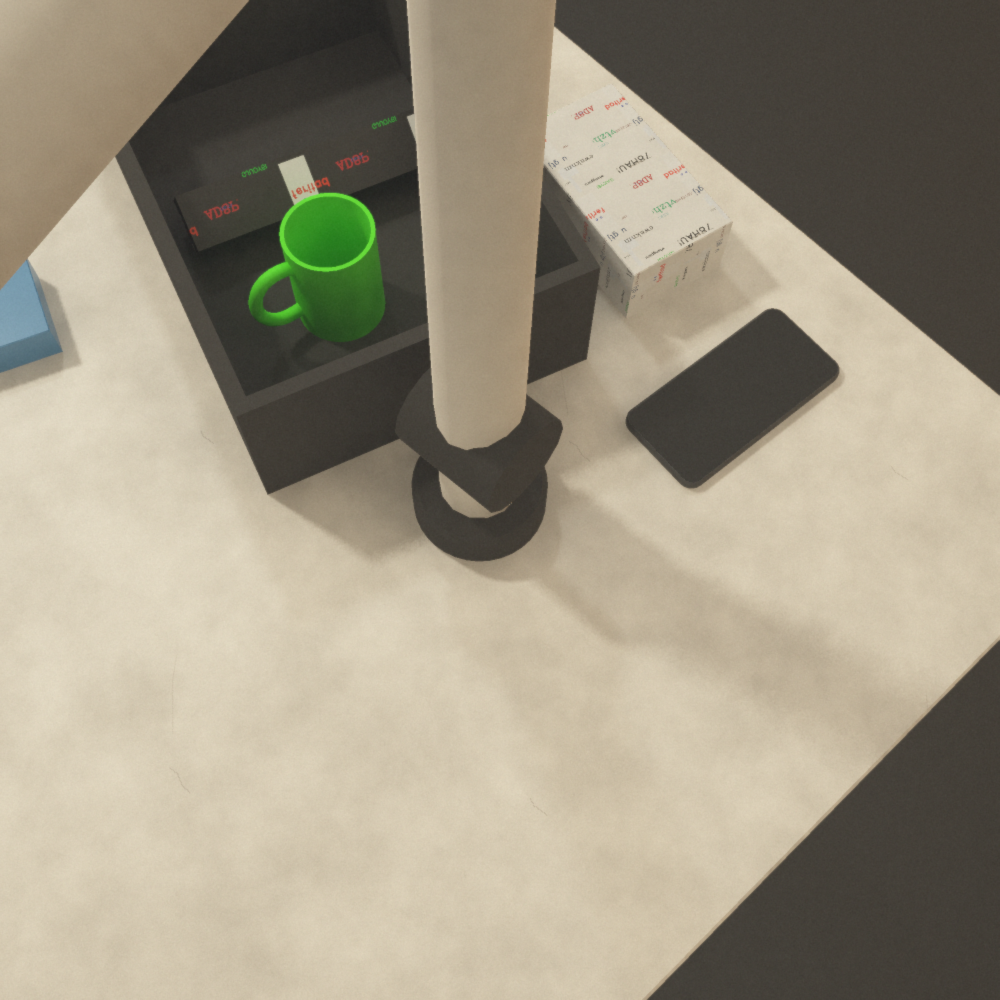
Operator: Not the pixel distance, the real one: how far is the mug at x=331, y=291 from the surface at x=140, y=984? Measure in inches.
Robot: approx 18.5 inches
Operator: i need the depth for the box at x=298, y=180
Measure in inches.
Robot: The camera is 36.4 inches from the box at x=298, y=180.
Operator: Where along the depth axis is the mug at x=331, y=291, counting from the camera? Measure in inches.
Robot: 33.7 inches from the camera.
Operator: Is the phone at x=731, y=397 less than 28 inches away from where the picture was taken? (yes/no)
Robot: no
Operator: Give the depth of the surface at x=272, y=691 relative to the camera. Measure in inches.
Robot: Roughly 31.9 inches from the viewpoint.
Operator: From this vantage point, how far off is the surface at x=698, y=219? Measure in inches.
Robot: About 35.4 inches from the camera.
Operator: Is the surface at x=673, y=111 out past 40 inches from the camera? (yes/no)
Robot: yes
